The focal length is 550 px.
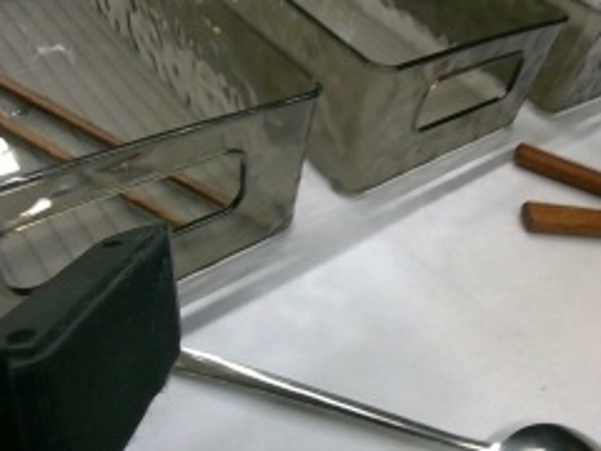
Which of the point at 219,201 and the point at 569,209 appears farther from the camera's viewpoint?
the point at 569,209

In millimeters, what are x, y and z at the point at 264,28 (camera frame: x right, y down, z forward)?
(-17, -97, 269)

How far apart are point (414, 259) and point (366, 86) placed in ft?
0.272

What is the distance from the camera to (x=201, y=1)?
0.808 ft

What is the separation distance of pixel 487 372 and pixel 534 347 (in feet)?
0.092

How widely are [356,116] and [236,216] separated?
0.227 feet

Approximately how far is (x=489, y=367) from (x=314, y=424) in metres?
0.076

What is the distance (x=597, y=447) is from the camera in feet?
0.633

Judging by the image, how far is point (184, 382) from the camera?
198 millimetres

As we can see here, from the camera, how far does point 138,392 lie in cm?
8.0

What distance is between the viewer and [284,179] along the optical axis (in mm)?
223

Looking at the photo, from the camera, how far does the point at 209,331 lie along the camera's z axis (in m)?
0.213

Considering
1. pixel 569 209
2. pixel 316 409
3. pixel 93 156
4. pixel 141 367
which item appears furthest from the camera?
pixel 569 209

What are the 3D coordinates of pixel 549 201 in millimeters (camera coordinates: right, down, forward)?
(141, -13, 293)

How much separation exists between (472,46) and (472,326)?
0.420ft

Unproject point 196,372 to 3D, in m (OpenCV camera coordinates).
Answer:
(-0.036, 0.052, 0.201)

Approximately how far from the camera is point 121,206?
24.8cm

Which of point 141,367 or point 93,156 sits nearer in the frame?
point 141,367

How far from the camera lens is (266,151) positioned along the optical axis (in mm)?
204

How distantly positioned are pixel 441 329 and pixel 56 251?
159 mm

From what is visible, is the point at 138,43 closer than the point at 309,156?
No

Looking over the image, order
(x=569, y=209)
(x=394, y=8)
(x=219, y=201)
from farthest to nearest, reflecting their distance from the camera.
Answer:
(x=394, y=8)
(x=569, y=209)
(x=219, y=201)

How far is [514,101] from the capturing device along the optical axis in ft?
1.032
